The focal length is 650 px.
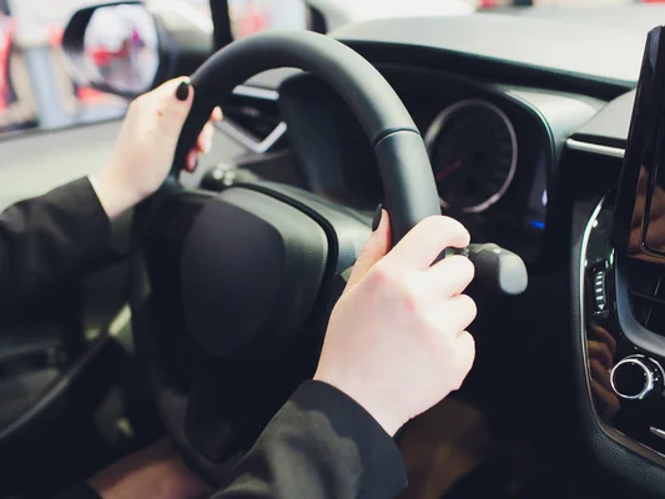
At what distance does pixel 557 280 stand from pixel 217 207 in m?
0.41

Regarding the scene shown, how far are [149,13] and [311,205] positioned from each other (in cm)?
61

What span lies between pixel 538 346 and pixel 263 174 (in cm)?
51

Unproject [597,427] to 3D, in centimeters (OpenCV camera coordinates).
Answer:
(25, 17, 61)

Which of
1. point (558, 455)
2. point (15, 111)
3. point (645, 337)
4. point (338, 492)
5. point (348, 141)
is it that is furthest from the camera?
point (15, 111)

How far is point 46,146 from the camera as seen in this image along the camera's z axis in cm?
111

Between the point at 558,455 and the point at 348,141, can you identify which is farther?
the point at 348,141

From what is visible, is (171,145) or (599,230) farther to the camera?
(171,145)

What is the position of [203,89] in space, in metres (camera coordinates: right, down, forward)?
(-0.13, -0.16, 0.66)

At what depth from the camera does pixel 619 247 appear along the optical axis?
23.6 inches

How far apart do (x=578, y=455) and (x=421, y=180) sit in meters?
0.44

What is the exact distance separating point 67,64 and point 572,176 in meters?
0.87

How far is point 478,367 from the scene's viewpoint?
925 millimetres

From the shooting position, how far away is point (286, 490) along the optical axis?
42 cm

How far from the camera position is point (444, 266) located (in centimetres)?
42

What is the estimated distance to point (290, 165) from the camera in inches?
43.6

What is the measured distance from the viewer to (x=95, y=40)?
114 centimetres

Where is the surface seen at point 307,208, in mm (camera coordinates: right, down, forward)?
(-25, -41, 648)

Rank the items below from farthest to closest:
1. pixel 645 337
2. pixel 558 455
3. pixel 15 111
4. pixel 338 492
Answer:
pixel 15 111
pixel 558 455
pixel 645 337
pixel 338 492

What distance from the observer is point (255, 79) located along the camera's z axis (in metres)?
1.12

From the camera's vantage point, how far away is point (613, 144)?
0.64m

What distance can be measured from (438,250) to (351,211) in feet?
0.87

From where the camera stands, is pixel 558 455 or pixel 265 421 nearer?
pixel 265 421
